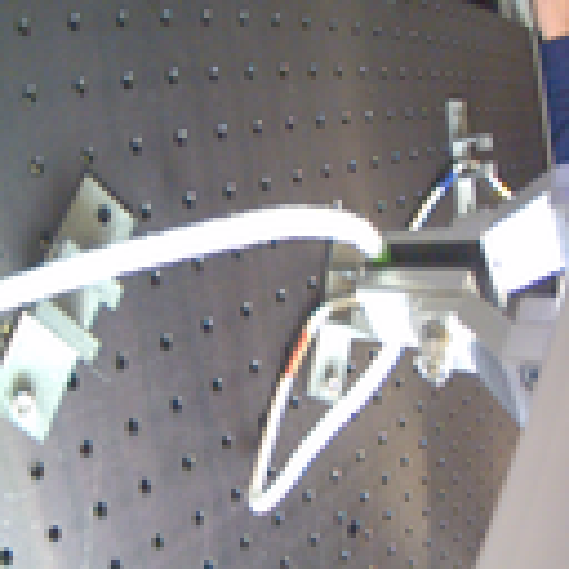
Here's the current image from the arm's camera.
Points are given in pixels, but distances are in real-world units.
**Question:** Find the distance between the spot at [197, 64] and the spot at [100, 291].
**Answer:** 11.0 centimetres

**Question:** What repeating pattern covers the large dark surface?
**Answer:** Rows of small round holes

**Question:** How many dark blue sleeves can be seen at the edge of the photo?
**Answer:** There is one dark blue sleeve.

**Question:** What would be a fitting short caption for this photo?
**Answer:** White cables above a perforated board

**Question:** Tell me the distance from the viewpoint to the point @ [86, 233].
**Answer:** 20.0 centimetres

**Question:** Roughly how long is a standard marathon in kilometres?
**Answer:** About 42 kilometres

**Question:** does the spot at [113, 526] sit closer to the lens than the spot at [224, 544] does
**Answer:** Yep

